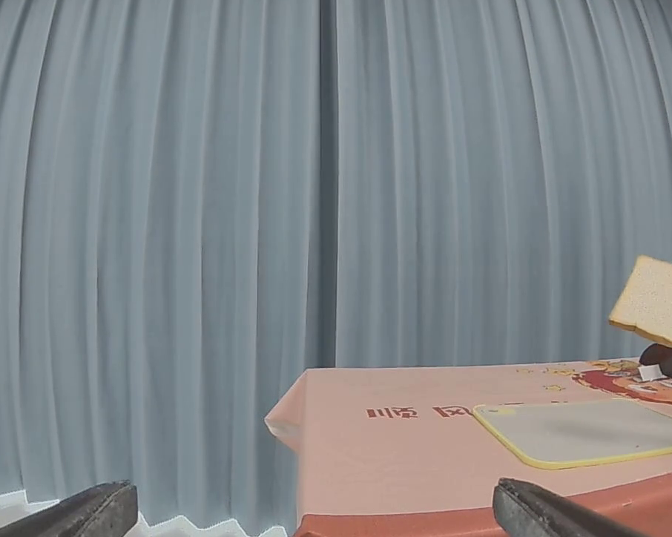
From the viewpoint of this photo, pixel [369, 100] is 1.39 m away.
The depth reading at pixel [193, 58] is 1.35 m.
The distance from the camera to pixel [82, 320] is 1.25 m.
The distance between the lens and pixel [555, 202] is 1.39 m.
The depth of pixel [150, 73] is 1.32 m.
